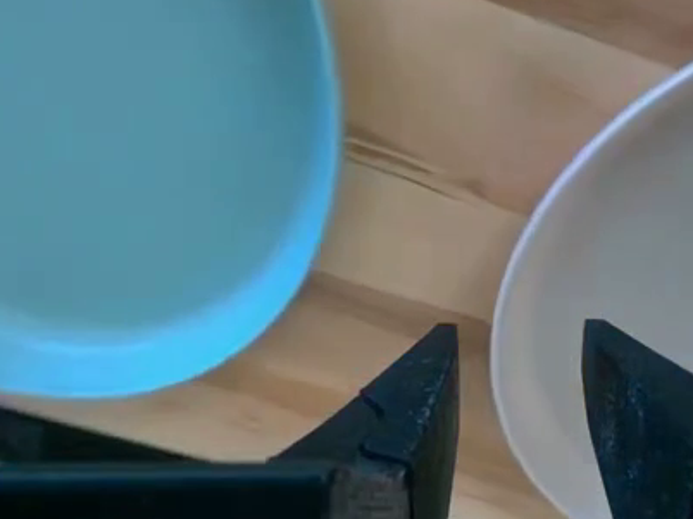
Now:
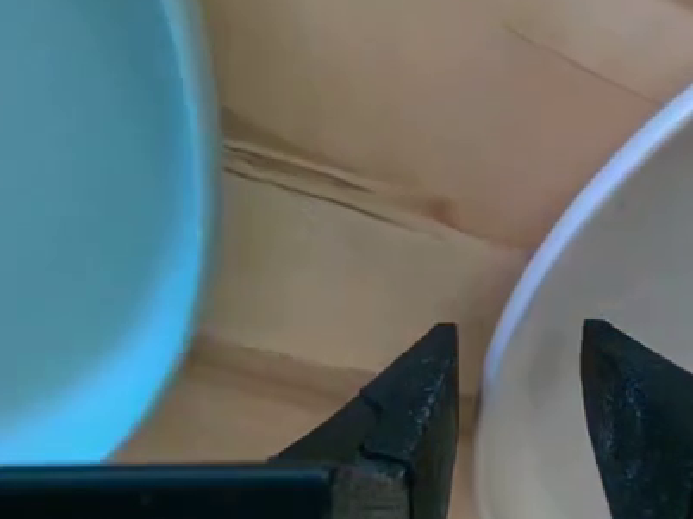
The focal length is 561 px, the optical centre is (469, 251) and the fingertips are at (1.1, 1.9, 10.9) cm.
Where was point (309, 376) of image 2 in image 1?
[384, 303]
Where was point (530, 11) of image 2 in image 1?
[536, 60]
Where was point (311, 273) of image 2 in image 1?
[391, 228]
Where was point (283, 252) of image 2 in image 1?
[374, 213]
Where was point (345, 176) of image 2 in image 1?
[417, 163]
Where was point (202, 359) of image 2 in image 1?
[315, 286]
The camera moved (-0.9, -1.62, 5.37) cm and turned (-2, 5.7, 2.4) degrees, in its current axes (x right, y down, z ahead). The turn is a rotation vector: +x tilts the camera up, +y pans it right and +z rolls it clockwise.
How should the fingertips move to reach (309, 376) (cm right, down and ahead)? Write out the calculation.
Same point in image 1: (384, 303)
Lens distortion: small
With the camera's turn undone = (384, 303) rotated by (2, -5.7, -2.4) degrees = (328, 289)
Disparity in y = 289 - 376 = -87 px
Pixels from centre = 289 - 251 = 38 px
Depth = (focal length × move down - pixels from centre × move ahead) / disparity = (561 × (-1.62) - 38 × 5.37) / (-87) = (-908.82 - 204.06) / (-87) = -1112.88 / (-87) = 12.8 cm
Right of the camera = (x - centre x) × depth / focal length = (309 - 469) × 12.8 / 561 = -3.7 cm
Down from the camera = (y - centre y) × depth / focal length = (376 - 251) × 12.8 / 561 = 2.9 cm
From the fingertips = (right, down, depth) - fingertips = (-3.7, 2.9, 12.8) - (1.1, 1.9, 10.9) = (-4.8, 1.0, 1.9) cm
Between the fingers? maybe
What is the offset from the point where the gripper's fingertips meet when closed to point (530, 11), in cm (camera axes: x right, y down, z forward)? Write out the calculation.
Same point in image 1: (536, 60)
Lens distortion: small
With the camera's turn undone = (536, 60) rotated by (2, -5.7, -2.4) degrees = (472, 38)
Disparity in x = 472 - 530 = -58 px
Pixels from centre = 472 - 469 = 3 px
Depth = (focal length × move right - pixels from centre × move ahead) / disparity = (561 × (-0.9) - 3 × 5.37) / (-58) = (-504.9 - 16.11) / (-58) = -521.01 / (-58) = 9.0 cm
Right of the camera = (x - centre x) × depth / focal length = (530 - 469) × 9.0 / 561 = 1.0 cm
Down from the camera = (y - centre y) × depth / focal length = (11 - 251) × 9.0 / 561 = -3.9 cm
From the fingertips = (right, down, depth) - fingertips = (1.0, -3.9, 9.0) - (1.1, 1.9, 10.9) = (-0.1, -5.8, -1.9) cm
Between the fingers? no
